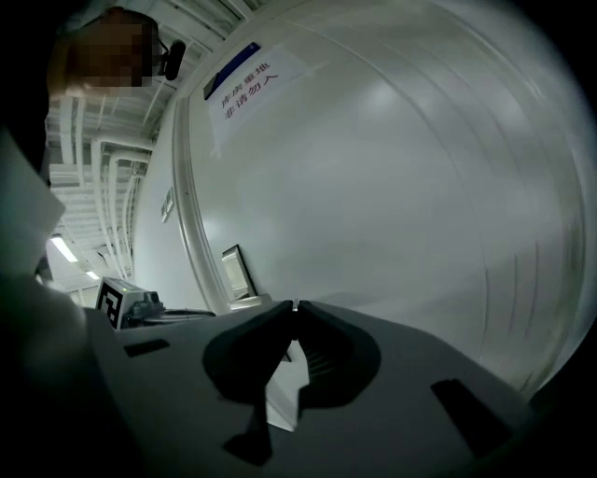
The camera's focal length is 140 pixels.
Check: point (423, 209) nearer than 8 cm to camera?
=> nope
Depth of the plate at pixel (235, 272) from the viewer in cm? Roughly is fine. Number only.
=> 33
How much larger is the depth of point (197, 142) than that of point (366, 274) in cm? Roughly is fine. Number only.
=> 18
